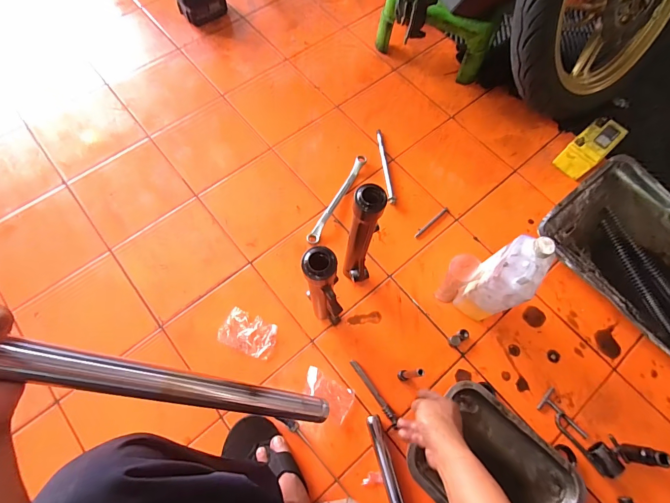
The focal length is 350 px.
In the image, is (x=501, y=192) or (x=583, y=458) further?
(x=501, y=192)

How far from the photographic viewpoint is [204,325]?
661 mm

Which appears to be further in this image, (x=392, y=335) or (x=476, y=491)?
(x=392, y=335)

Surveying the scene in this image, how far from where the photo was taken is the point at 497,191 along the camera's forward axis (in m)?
0.799

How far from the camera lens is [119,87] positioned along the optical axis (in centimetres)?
89.4

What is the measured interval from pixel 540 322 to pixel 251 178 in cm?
66.5

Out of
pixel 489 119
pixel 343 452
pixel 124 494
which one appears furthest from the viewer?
pixel 489 119

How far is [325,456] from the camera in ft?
1.948

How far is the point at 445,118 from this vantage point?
878mm

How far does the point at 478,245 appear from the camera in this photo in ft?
2.434

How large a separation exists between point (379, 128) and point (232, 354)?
60.2 cm

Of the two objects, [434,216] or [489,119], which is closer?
[434,216]

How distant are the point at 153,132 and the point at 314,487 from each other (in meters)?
0.811

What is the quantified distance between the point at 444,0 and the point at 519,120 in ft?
1.086

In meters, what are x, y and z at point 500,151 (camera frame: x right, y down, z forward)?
(0.398, -0.242, 0.855)

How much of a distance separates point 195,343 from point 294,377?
190mm

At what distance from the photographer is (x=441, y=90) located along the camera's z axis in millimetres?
914

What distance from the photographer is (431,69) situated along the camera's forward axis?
37.26 inches

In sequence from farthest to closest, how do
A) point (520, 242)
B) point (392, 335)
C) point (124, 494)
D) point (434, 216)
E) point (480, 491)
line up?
1. point (434, 216)
2. point (392, 335)
3. point (520, 242)
4. point (480, 491)
5. point (124, 494)

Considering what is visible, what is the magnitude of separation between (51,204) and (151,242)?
240 millimetres

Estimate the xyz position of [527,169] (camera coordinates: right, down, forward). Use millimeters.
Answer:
(451, -191, 832)

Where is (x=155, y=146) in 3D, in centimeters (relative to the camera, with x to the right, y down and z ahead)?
(-40.9, -24.0, 81.1)

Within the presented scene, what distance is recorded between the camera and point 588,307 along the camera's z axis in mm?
698
